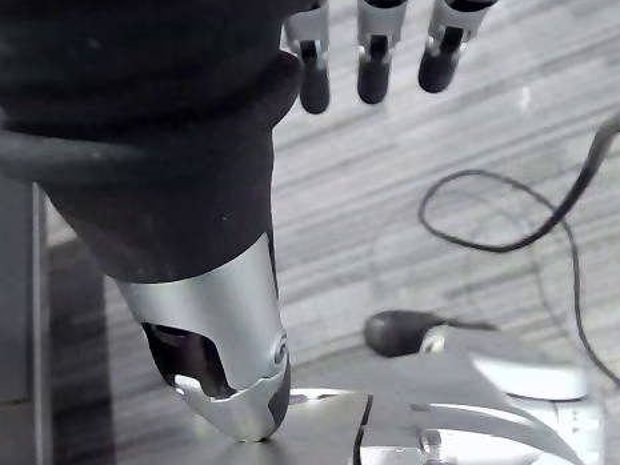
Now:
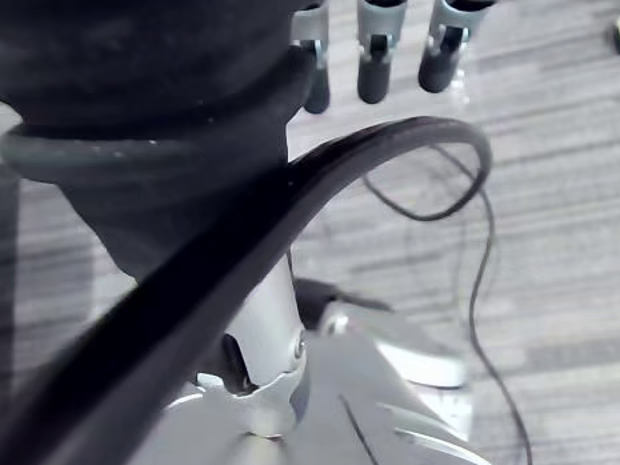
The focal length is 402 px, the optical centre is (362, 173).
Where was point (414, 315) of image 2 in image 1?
[525, 334]
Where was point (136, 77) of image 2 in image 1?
on the gripper
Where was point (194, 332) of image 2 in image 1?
on the gripper
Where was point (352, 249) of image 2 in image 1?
[446, 273]
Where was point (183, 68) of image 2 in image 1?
on the gripper
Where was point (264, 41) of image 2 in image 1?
on the gripper
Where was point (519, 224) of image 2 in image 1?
out of view
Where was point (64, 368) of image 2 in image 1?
on the gripper
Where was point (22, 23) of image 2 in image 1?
on the gripper
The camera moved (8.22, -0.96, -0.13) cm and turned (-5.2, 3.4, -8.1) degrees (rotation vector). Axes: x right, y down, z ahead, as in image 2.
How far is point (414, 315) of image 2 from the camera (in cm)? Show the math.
Same point in image 1: (525, 334)
Lens distortion: small
Without the rotation = (525, 334) rotated by (5.2, -3.4, 8.1) degrees = (473, 309)
Shift in x = 473 − 414 = 59 px
Pixels from centre = 473 − 362 = 111 px
Depth = (focal length × move right − pixels from centre × move ahead) ÷ shift = (402 × 8.22 − 111 × (-0.13)) ÷ 59 = (3304.44 − (-14.43)) ÷ 59 = 3318.87 ÷ 59 = 56.3 cm
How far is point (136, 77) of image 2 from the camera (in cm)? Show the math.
Same point in image 1: it moves with the camera, so can't triangulate
Depth ≈ 5.2 cm
